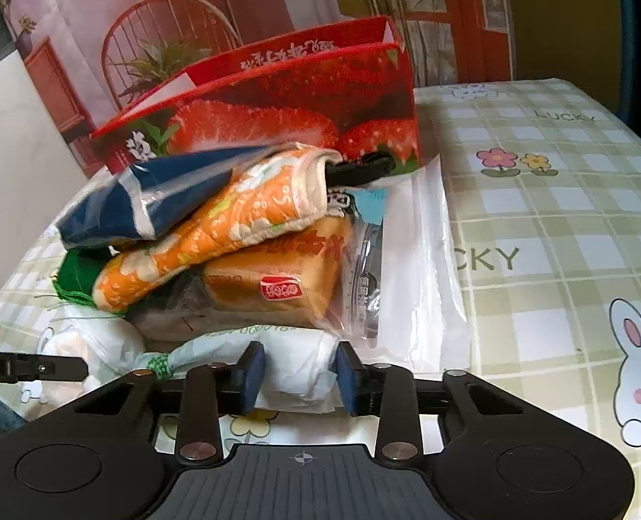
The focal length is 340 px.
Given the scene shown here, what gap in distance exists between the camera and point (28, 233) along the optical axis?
91.4 centimetres

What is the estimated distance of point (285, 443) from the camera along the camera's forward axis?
0.170 metres

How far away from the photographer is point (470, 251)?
0.225m

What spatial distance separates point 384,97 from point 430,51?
0.407 m

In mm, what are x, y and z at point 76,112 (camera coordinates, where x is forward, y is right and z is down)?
(773, -727, -456)

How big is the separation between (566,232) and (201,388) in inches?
10.16

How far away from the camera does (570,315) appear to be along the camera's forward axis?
6.62 inches

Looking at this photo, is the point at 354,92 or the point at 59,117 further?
the point at 59,117

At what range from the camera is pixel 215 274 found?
0.594ft

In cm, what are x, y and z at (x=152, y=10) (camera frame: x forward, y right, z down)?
(53.2, -35.4, -54.8)

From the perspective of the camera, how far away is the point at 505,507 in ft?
0.123

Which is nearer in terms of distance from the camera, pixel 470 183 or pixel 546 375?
pixel 546 375

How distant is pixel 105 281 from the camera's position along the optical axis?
0.192 metres

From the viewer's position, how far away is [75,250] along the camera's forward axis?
0.732 feet

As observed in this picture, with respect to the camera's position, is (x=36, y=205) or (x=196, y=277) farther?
(x=36, y=205)

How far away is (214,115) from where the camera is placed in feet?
0.832

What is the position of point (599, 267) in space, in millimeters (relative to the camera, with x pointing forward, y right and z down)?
(182, 195, 4)

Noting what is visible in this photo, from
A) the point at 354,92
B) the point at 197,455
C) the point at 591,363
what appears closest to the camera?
the point at 197,455

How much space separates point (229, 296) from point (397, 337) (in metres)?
0.097

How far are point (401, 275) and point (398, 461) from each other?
16.1cm

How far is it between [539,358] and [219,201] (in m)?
0.199

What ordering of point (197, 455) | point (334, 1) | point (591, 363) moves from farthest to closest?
1. point (334, 1)
2. point (591, 363)
3. point (197, 455)
